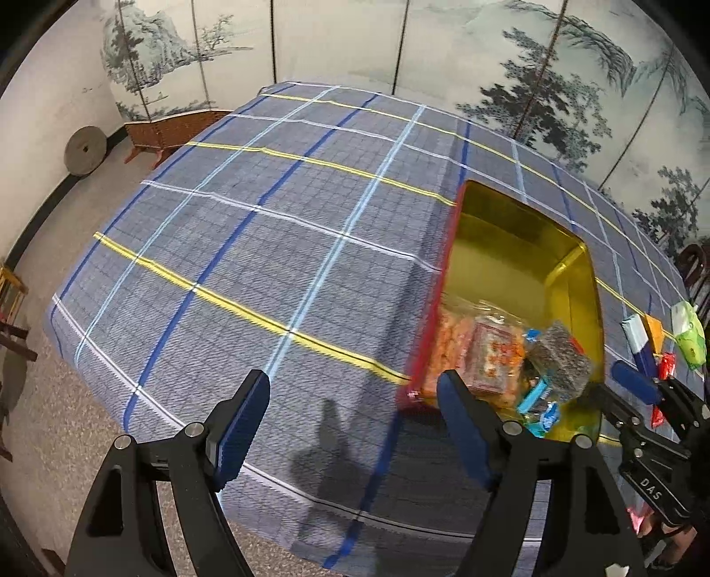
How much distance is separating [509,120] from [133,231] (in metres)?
1.115

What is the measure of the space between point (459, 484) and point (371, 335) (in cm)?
13.9

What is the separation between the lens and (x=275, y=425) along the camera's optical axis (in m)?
0.175

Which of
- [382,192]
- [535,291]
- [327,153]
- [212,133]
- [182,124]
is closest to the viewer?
[535,291]

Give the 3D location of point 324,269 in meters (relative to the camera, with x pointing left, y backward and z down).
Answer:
(0.026, -0.241, -0.029)

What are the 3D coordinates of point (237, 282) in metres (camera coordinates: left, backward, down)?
(0.103, -0.227, -0.017)

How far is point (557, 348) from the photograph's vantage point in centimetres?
16.5

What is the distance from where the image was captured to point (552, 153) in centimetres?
73.5

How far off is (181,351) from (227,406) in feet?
0.488

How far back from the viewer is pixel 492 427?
7.3cm

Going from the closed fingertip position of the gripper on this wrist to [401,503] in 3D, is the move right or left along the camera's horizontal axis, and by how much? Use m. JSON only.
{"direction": "right", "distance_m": 0.034}

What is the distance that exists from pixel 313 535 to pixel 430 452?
0.105 m

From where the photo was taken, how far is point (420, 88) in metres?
0.772

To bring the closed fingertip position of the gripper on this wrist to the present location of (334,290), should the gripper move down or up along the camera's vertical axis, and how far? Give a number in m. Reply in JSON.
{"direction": "up", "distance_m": 0.044}

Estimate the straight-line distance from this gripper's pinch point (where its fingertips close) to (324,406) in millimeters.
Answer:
71

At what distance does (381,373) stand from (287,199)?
0.682ft

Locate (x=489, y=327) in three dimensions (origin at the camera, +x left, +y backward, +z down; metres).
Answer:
(-0.095, -0.174, 0.018)

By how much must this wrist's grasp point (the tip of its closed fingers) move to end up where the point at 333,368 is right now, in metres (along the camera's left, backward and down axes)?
(0.015, -0.069, 0.015)

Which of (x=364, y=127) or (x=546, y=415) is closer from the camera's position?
(x=546, y=415)

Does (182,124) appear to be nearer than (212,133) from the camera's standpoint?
No

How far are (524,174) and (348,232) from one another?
357mm

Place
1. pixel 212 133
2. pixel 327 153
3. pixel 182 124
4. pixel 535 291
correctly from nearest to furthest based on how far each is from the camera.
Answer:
pixel 535 291, pixel 327 153, pixel 212 133, pixel 182 124

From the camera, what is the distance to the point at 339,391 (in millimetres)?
191

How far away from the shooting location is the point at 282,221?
0.264 metres

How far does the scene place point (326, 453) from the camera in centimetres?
16.9

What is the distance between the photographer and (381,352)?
0.207 m
